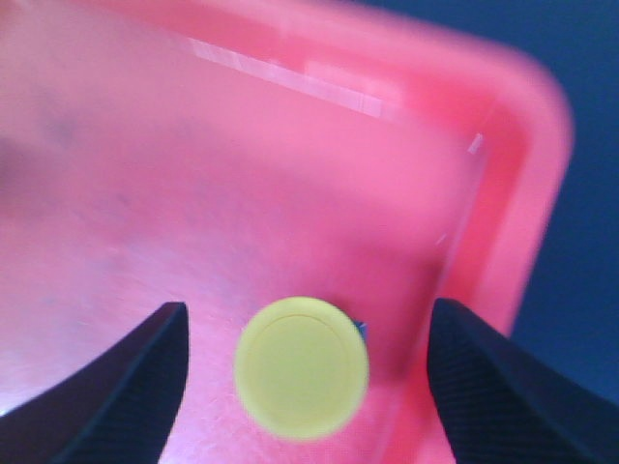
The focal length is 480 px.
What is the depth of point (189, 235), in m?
0.235
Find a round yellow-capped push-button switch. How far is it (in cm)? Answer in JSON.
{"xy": [302, 369], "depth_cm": 14.0}
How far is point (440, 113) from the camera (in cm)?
22.5
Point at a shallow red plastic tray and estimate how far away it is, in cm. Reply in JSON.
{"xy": [226, 159], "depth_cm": 24.2}
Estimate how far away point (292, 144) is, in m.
0.240
